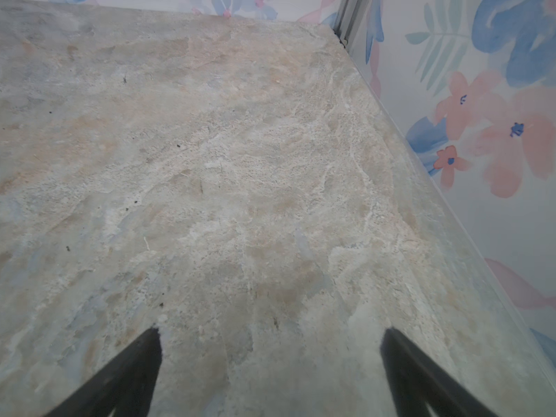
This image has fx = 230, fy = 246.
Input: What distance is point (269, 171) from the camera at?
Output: 22.6 cm, roughly.
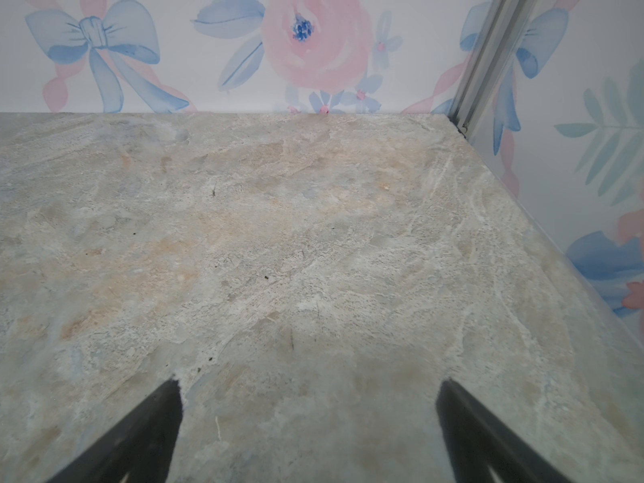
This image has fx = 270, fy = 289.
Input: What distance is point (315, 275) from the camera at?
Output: 21.5 cm, roughly.
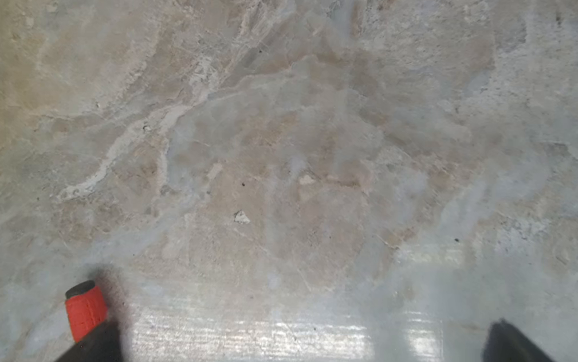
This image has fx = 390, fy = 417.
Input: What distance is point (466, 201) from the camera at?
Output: 21.3 cm, roughly.
